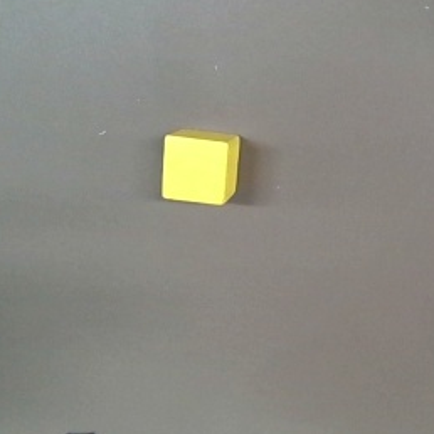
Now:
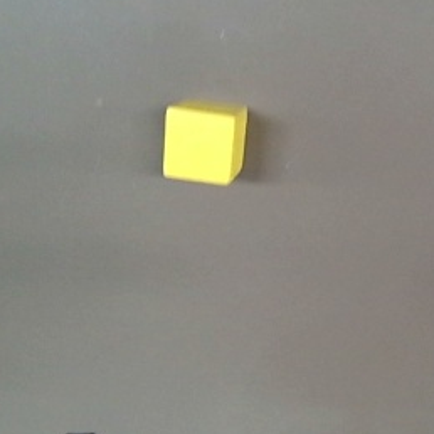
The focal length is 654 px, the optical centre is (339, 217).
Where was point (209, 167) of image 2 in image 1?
[204, 189]
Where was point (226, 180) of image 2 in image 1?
[220, 201]
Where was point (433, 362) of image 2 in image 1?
[419, 374]
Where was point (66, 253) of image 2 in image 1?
[70, 275]
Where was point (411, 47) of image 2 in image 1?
[390, 77]
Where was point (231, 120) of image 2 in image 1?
[225, 145]
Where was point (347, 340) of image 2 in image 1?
[337, 355]
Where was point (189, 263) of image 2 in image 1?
[186, 282]
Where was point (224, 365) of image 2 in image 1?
[220, 382]
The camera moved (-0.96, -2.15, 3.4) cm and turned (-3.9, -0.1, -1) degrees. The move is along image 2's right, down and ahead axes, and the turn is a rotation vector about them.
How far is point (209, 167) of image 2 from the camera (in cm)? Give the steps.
Match in image 1: (204, 189)
Lens distortion: small
With the camera's turn undone = (204, 189) rotated by (3.9, 0.1, 1) degrees = (205, 142)
Parallax in y = 142 - 167 = -25 px
Pixels from centre = 142 - 217 = -75 px
Depth = (focal length × move down - pixels from centre × move ahead) / parallax = (654 × (-2.15) - (-75) × 3.4) / (-25) = (-1406.1 - (-255)) / (-25) = -1151.1 / (-25) = 46.0 cm
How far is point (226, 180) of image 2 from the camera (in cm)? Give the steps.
Match in image 1: (220, 201)
Lens distortion: small
With the camera's turn undone = (220, 201) rotated by (3.9, 0.1, 1) degrees = (221, 154)
Parallax in y = 154 - 180 = -26 px
Pixels from centre = 154 - 217 = -63 px
Depth = (focal length × move down - pixels from centre × move ahead) / parallax = (654 × (-2.15) - (-63) × 3.4) / (-26) = (-1406.1 - (-214.2)) / (-26) = -1191.9 / (-26) = 45.8 cm
